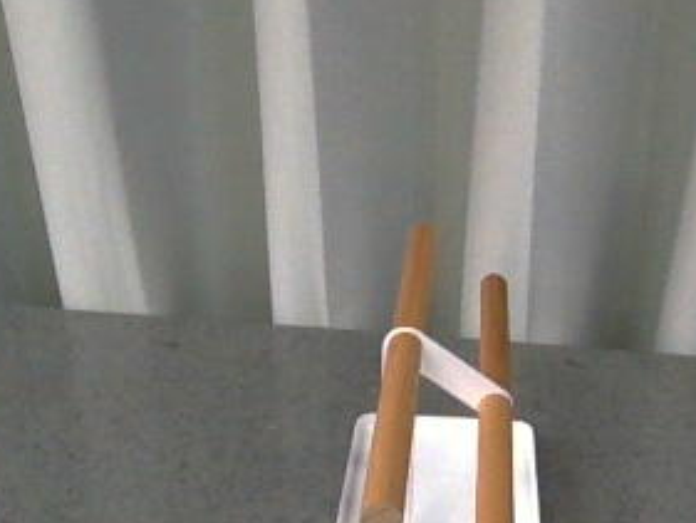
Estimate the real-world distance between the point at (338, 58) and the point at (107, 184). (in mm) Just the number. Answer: 185
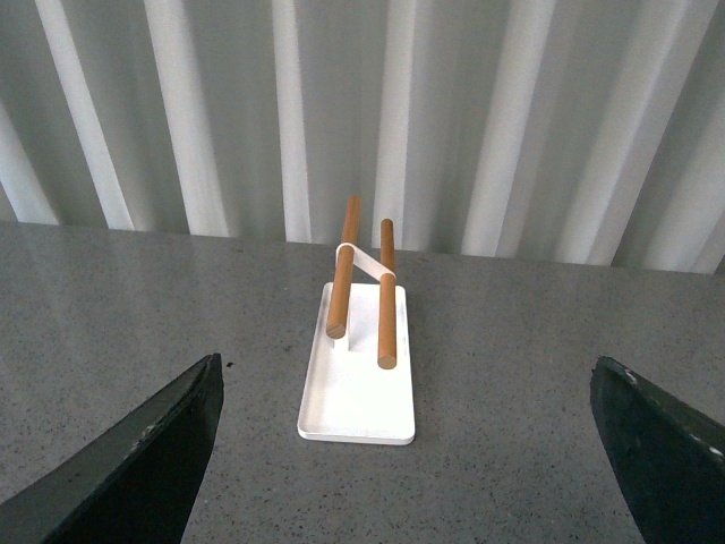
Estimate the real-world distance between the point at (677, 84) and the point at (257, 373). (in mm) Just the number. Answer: 617
